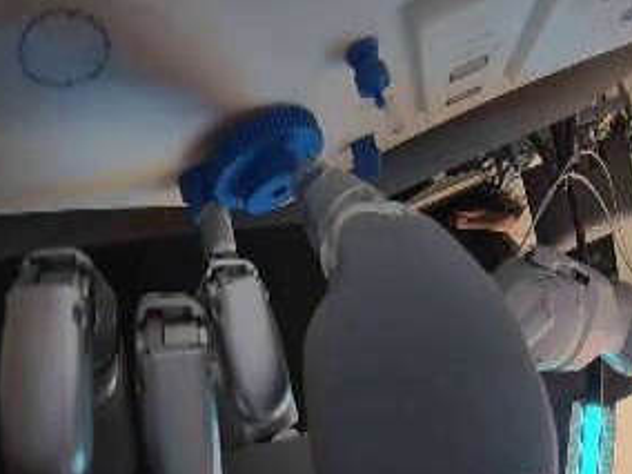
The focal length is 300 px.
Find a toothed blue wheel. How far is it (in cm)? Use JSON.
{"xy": [252, 165], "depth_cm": 14.0}
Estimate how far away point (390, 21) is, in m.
0.095
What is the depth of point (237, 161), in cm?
13.3
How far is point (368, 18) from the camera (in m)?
0.091
